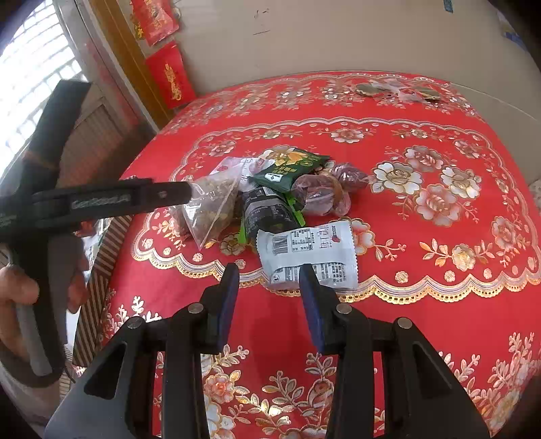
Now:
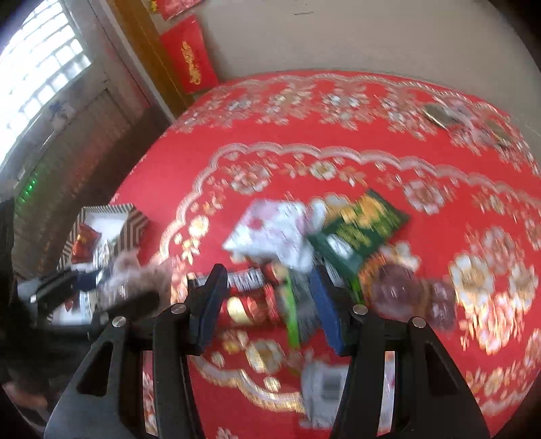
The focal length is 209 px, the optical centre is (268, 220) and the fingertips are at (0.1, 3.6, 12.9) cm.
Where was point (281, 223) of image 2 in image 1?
[241, 167]
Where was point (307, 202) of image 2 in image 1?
[260, 152]
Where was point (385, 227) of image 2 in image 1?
[308, 162]
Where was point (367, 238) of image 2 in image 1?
[295, 169]
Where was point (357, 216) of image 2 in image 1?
[286, 162]
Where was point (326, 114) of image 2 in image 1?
[277, 104]
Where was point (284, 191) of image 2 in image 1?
[244, 150]
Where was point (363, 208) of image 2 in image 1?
[291, 157]
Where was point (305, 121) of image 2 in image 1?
[261, 110]
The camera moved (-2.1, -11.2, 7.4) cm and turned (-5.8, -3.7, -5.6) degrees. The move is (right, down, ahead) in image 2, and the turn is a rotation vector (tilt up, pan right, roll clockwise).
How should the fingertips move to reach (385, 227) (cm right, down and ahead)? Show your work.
Match in image 1: (308, 162)
Lens distortion: too large to triangulate
Depth ≈ 16.1 cm
Right of the camera ≈ 10.3 cm
Down from the camera ≈ 0.6 cm
From the fingertips = (right, down, depth) − fingertips = (10.3, 0.6, 16.1) − (0.1, 3.6, 12.9) = (10.2, -3.0, 3.2) cm
Between the fingers? no
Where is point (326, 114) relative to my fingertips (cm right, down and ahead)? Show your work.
Match in image 1: (277, 104)
Lens distortion: too large to triangulate
Depth ≈ 28.4 cm
Right of the camera ≈ 9.0 cm
Down from the camera ≈ -16.4 cm
From the fingertips = (right, down, depth) − fingertips = (9.0, -16.4, 28.4) − (0.1, 3.6, 12.9) = (8.9, -20.0, 15.5) cm
Between the fingers? no
